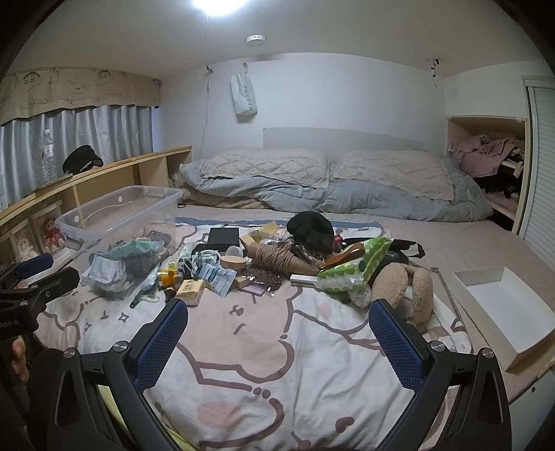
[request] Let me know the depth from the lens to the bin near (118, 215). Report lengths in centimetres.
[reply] Relative to the camera, the bin near (118, 215) sits at a depth of 60.5 centimetres.
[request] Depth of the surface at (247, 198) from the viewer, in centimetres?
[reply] The picture puts the surface at (247, 198) at a depth of 106.2 centimetres.
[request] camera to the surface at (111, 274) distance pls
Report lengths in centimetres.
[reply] The camera depth at the surface at (111, 274) is 41.3 centimetres.
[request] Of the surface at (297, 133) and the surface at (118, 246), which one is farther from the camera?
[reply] Between the surface at (297, 133) and the surface at (118, 246), the one that lies farther from the camera is the surface at (297, 133).
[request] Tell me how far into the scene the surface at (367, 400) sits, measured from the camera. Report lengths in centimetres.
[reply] The camera's distance to the surface at (367, 400) comes out to 21.2 centimetres.
